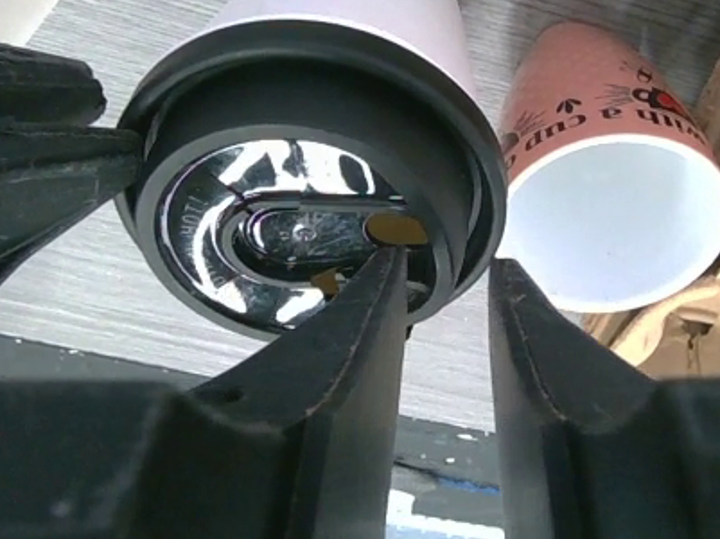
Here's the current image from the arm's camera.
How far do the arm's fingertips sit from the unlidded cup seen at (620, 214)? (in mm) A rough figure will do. 102mm
